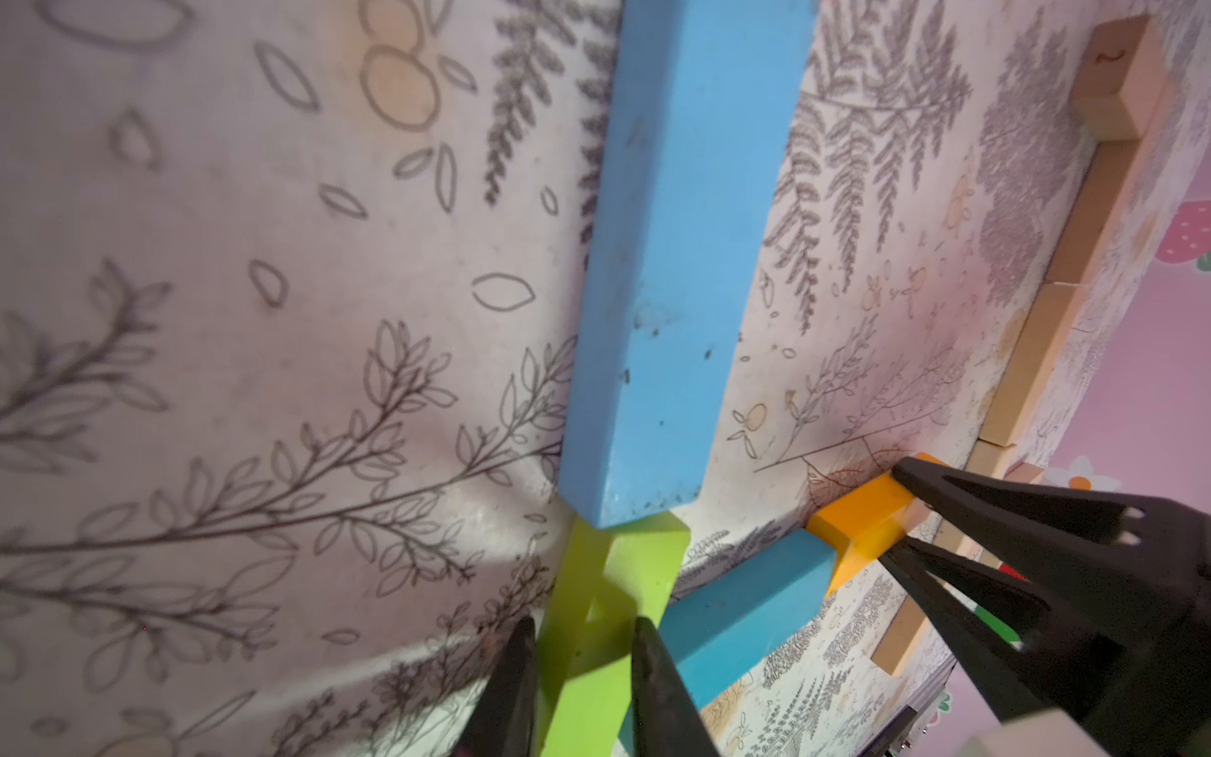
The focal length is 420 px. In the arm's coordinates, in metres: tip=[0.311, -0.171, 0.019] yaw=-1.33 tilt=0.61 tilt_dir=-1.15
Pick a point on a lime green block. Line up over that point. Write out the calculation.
Lime green block: at (615, 569)
Going straight down, the gripper lands at: (590, 632)
Error right in the image ≈ 0.001 m
Error up in the image ≈ 0.020 m
Image right, in the arm's axes = (cos(yaw), sin(yaw)) = (cos(-1.33), sin(-1.33)) = (0.238, -0.971)
Image up, in the arm's axes = (-sin(yaw), cos(yaw)) = (0.971, 0.238)
Move = error right × image right + error up × image up = 0.001 × (0.238, -0.971) + 0.020 × (0.971, 0.238) = (0.020, 0.004) m
Goal = tip + move = (0.311, -0.171) + (0.020, 0.004) = (0.331, -0.167) m
Distance to move = √(0.020² + 0.004²) = 0.02040 m
Lined up already (within 0.02 m)? 0.02040 ≥ 0.02, so no
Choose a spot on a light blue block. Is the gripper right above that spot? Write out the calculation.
Light blue block: at (682, 262)
Going straight down, the gripper lands at: (590, 632)
Error right in the image ≈ 0.011 m
Error up in the image ≈ 0.075 m
Image right, in the arm's axes = (cos(yaw), sin(yaw)) = (cos(-1.33), sin(-1.33)) = (0.238, -0.971)
Image up, in the arm's axes = (-sin(yaw), cos(yaw)) = (0.971, 0.238)
Move = error right × image right + error up × image up = 0.011 × (0.238, -0.971) + 0.075 × (0.971, 0.238) = (0.075, 0.007) m
Goal = tip + move = (0.311, -0.171) + (0.075, 0.007) = (0.386, -0.164) m
Distance to move = √(0.075² + 0.007²) = 0.075 m
Lined up (within 0.02 m)? 0.075 ≥ 0.02, so no
